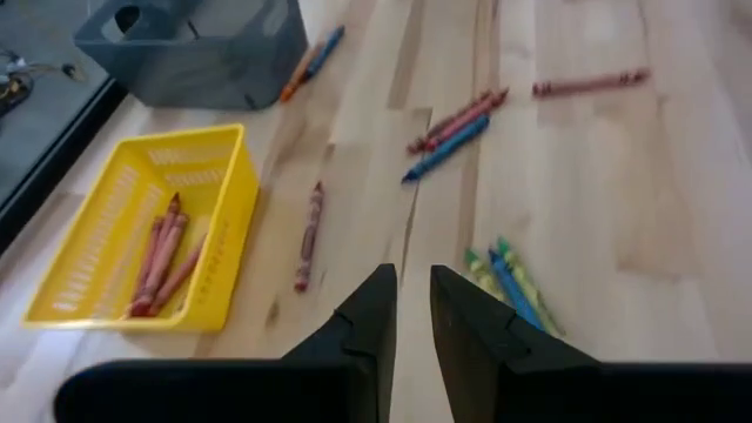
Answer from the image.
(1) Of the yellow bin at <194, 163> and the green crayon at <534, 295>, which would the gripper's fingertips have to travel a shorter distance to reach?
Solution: the green crayon
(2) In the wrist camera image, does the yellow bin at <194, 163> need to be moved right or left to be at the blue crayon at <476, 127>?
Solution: right
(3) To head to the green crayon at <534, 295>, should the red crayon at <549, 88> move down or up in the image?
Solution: down
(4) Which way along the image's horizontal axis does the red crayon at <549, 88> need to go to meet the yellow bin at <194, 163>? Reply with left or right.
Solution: left
